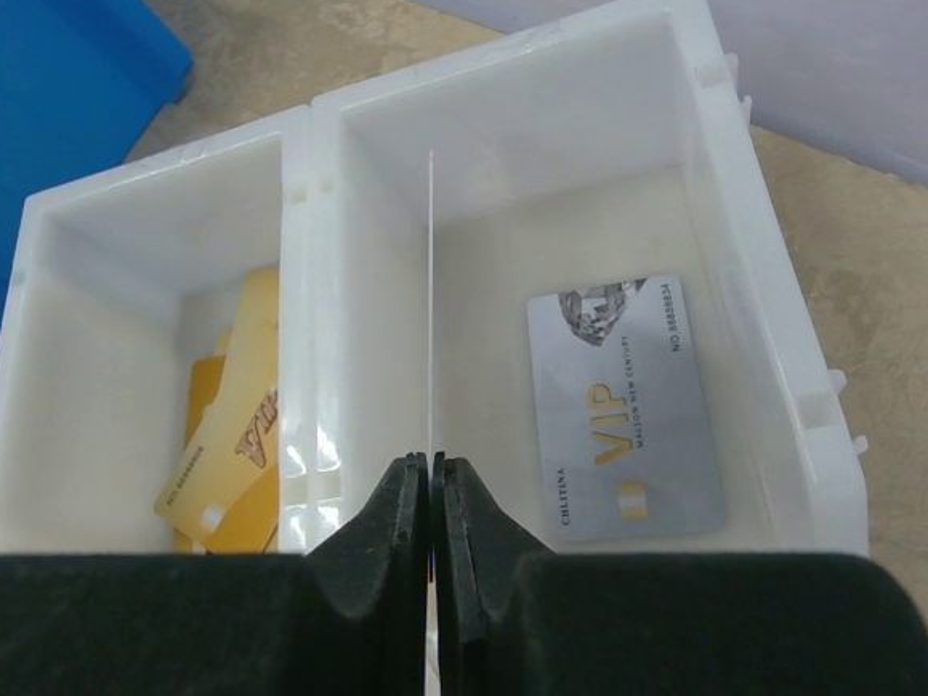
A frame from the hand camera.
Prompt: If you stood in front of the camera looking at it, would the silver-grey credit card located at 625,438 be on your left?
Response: yes

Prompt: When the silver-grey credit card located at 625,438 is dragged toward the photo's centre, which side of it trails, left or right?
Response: right

